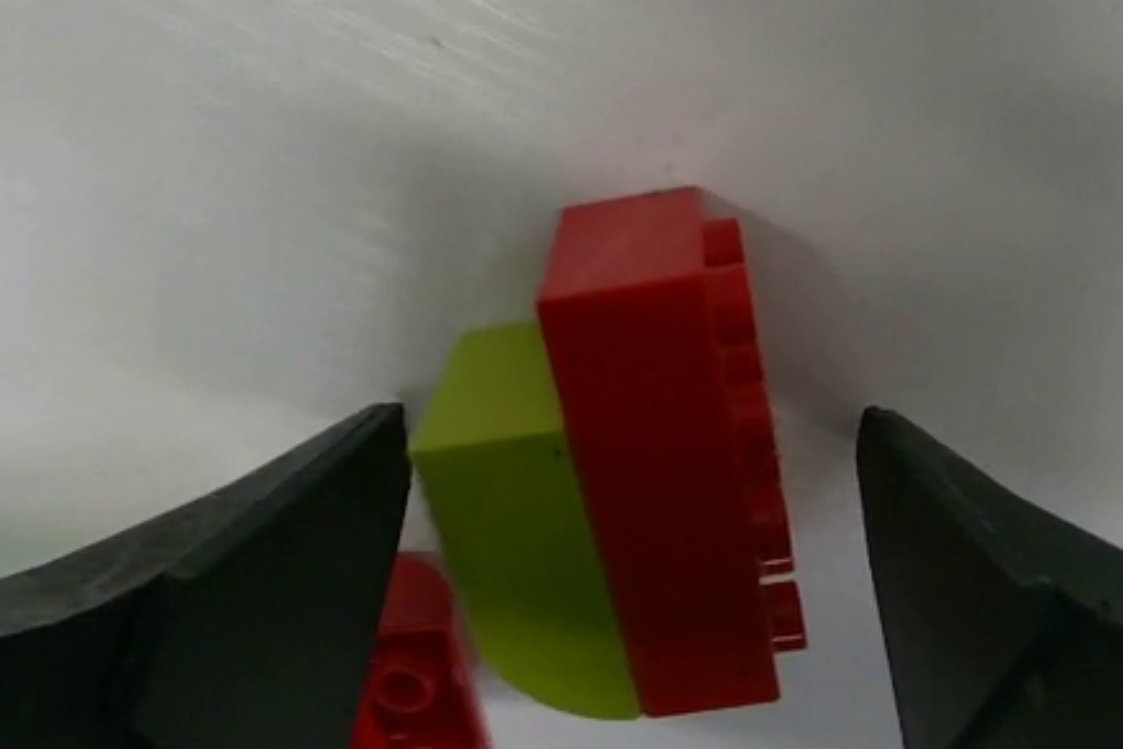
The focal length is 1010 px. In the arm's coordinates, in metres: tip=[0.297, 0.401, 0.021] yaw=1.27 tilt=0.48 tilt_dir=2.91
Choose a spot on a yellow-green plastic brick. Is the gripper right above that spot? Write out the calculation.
Yellow-green plastic brick: at (514, 555)
Where the gripper would land: (629, 432)
Offset right in the picture ~ -0.012 m
Offset up in the picture ~ -0.001 m
Picture right, in the arm's axes = (cos(yaw), sin(yaw)) = (cos(1.27), sin(1.27)) = (0.296, 0.955)
Picture up, in the arm's axes = (-sin(yaw), cos(yaw)) = (-0.955, 0.296)
Move = offset right * picture right + offset up * picture up = -0.012 * (0.296, 0.955) + (-0.001) * (-0.955, 0.296) = (-0.003, -0.012) m
Target = tip + move = (0.297, 0.401) + (-0.003, -0.012) = (0.294, 0.389) m
Distance to move = sqrt((-0.003)**2 + (-0.012)**2) = 0.012 m
Lined up (within 0.02 m)? 0.012 < 0.02, so yes
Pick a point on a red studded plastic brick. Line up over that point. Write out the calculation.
Red studded plastic brick: at (660, 439)
Where the gripper would land: (629, 432)
Offset right in the picture ~ 0.005 m
Offset up in the picture ~ 0.016 m
Picture right, in the arm's axes = (cos(yaw), sin(yaw)) = (cos(1.27), sin(1.27)) = (0.296, 0.955)
Picture up, in the arm's axes = (-sin(yaw), cos(yaw)) = (-0.955, 0.296)
Move = offset right * picture right + offset up * picture up = 0.005 * (0.296, 0.955) + 0.016 * (-0.955, 0.296) = (-0.014, 0.010) m
Target = tip + move = (0.297, 0.401) + (-0.014, 0.010) = (0.283, 0.411) m
Distance to move = sqrt((-0.014)**2 + 0.010**2) = 0.017 m
Lined up before moving (within 0.02 m)? 0.017 < 0.02, so yes
